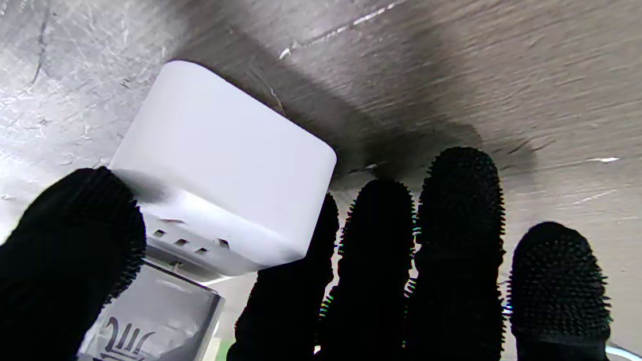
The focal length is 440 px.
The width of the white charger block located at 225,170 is 4.1 cm.
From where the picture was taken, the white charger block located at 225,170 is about 8.6 cm away.
